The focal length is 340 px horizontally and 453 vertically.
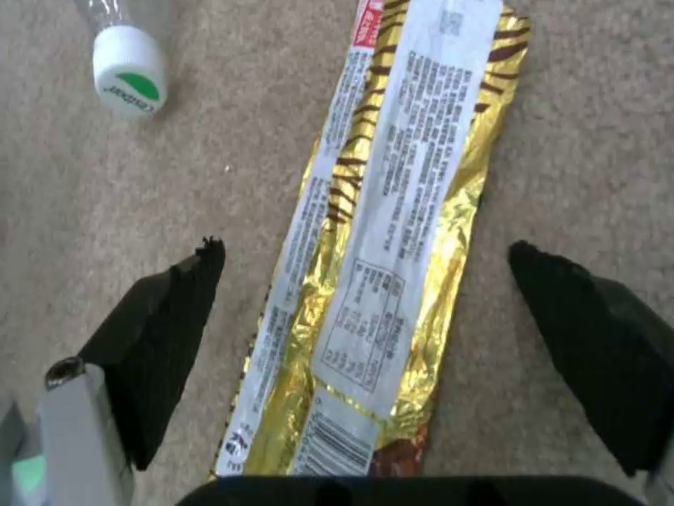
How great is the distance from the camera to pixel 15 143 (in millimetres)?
233

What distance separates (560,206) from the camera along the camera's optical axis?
0.354ft

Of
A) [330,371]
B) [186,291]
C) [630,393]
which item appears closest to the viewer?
[630,393]

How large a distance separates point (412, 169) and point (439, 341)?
0.048m

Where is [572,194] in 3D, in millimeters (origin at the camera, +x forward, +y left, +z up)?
(107, -74, 14)

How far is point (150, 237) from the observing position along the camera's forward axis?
17.1 cm

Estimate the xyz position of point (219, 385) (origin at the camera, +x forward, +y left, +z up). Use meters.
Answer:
(0.141, 0.049, -0.041)

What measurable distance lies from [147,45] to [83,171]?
7.4 cm

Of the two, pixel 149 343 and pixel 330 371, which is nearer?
pixel 149 343

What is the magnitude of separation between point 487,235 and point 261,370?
3.63 inches

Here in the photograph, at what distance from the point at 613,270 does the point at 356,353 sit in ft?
0.267

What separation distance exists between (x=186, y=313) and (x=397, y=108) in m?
0.094

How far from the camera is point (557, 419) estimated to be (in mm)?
100

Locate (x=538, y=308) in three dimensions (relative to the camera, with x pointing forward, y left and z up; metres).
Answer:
(0.102, -0.060, -0.012)

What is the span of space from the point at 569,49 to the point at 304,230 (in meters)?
0.106

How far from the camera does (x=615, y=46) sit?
0.110 m

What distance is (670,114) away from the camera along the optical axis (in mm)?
102

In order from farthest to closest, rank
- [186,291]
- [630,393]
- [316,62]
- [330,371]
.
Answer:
[316,62] > [330,371] > [186,291] > [630,393]

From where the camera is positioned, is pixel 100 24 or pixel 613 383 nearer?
pixel 613 383

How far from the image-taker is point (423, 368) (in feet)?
0.372

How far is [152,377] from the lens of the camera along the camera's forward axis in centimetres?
8.1

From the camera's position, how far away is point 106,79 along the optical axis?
161mm

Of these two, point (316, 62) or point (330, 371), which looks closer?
point (330, 371)
